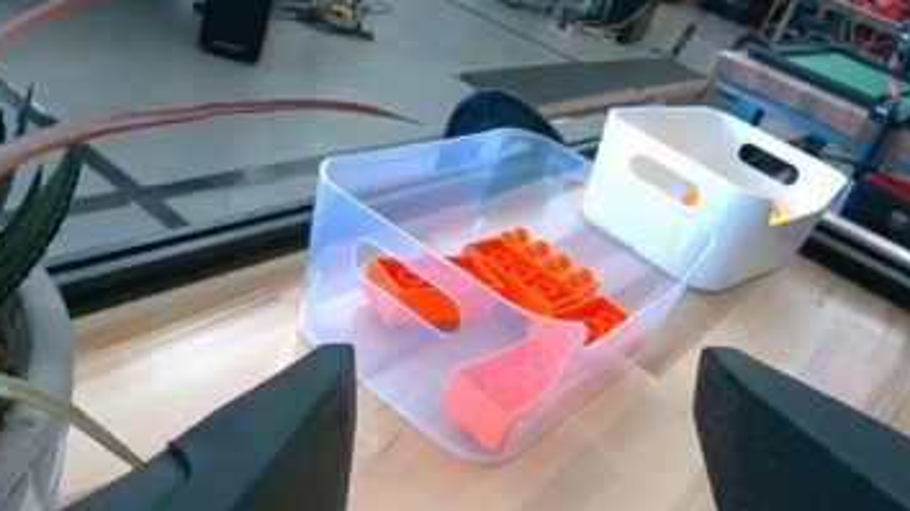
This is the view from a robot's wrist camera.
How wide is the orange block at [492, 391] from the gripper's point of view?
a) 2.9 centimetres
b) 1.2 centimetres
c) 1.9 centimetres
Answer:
a)
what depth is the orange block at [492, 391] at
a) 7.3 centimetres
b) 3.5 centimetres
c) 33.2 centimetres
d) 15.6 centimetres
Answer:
c)
